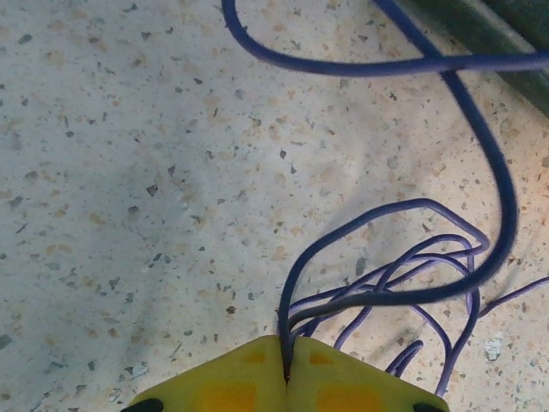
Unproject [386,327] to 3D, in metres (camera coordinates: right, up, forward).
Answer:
(0.035, -0.038, 0.121)

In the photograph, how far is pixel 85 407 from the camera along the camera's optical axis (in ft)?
0.312

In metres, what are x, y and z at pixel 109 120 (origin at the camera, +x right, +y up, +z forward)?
(-0.041, 0.021, 0.096)

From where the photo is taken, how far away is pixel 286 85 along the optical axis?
110mm

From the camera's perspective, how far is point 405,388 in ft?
0.218

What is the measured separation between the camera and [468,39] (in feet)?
0.321

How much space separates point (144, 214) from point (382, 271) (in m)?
0.072

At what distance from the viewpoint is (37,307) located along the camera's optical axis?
0.302 feet

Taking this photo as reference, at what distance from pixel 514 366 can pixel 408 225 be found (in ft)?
0.234

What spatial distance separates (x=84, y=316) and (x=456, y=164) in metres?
0.120

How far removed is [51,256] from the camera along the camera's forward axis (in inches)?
3.65

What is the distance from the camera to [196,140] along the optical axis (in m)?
0.103

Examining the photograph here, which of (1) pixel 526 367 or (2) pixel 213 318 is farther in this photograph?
(1) pixel 526 367

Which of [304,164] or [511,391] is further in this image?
[511,391]

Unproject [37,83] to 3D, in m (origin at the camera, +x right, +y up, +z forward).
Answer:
(-0.055, 0.029, 0.092)

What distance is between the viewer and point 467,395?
0.132m

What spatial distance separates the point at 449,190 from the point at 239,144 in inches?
2.83

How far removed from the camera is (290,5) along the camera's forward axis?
110 millimetres

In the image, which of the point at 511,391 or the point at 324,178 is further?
the point at 511,391

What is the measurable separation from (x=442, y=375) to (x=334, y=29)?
11.7cm

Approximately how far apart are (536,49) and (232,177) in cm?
8.3
